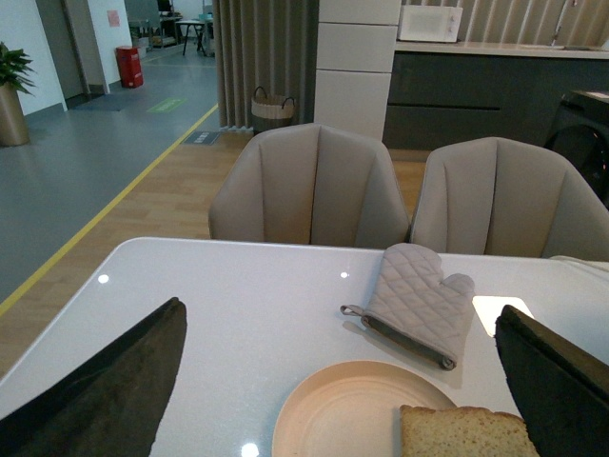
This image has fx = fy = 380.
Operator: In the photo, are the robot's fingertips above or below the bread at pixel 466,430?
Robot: In the photo, the robot's fingertips are above the bread at pixel 466,430.
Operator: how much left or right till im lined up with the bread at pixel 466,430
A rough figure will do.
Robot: It comes to 7 inches right.
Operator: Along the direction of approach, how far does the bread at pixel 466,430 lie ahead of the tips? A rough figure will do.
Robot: The bread at pixel 466,430: 7 inches.
